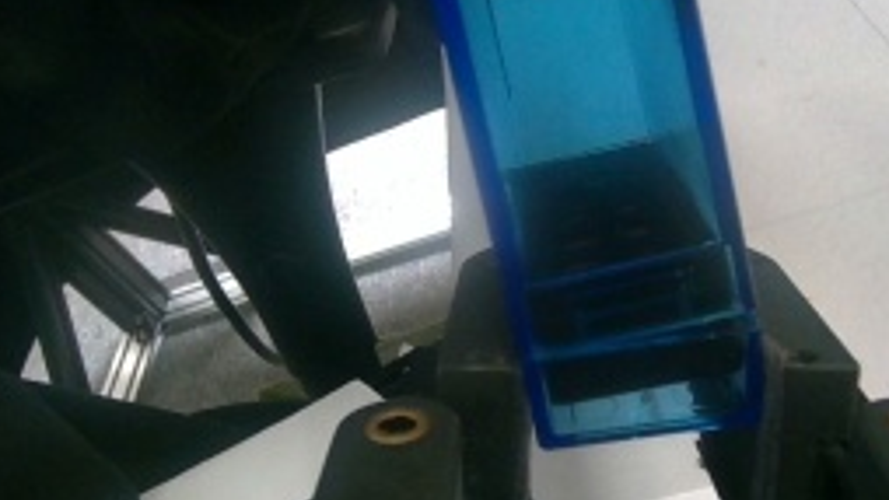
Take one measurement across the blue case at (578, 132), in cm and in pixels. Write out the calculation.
Actual span: about 2.6 cm
Edge pixels: (473, 153), (717, 105)
Apparent span = sqrt((717 - 473)^2 + (153 - 105)^2) = 249 px
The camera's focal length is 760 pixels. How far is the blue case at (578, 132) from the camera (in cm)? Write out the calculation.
Distance = focal length * actual span / apparent span = 760 * 2.6 / 249 = 7.9 cm
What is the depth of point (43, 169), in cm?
33.0
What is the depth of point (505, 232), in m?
0.082
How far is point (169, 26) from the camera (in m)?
0.288
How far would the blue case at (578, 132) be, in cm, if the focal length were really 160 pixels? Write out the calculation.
Distance = focal length * actual span / apparent span = 160 * 2.6 / 249 = 1.7 cm
